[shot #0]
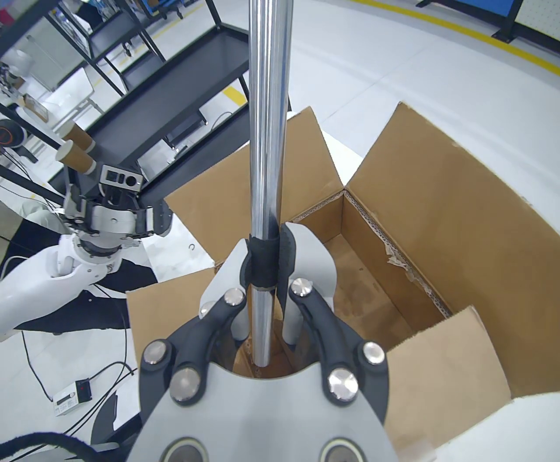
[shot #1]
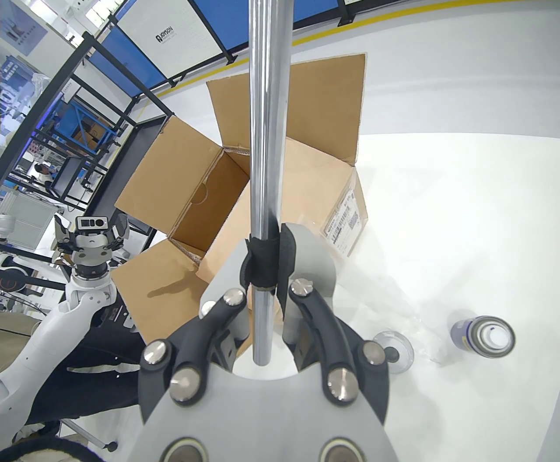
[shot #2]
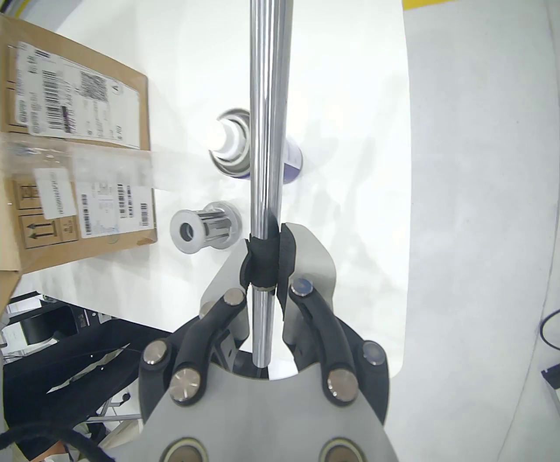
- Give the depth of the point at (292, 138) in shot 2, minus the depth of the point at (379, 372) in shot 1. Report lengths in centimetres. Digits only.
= 15.5
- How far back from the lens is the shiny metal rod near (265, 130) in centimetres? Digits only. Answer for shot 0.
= 8.7
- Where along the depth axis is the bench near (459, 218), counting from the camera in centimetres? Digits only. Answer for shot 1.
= 33.5
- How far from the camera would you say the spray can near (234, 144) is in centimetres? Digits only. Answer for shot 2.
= 12.7
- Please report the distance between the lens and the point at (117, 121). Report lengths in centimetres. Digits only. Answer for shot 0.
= 70.2
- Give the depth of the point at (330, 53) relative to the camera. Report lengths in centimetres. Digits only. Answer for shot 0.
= 155.9
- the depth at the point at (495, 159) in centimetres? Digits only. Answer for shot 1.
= 33.3
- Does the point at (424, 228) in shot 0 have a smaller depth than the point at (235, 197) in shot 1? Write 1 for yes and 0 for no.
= 1
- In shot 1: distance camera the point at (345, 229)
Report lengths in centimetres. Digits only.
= 33.7
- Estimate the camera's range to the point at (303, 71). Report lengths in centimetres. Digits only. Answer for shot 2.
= 20.1
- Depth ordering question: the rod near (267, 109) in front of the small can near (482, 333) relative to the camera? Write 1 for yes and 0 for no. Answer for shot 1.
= 1
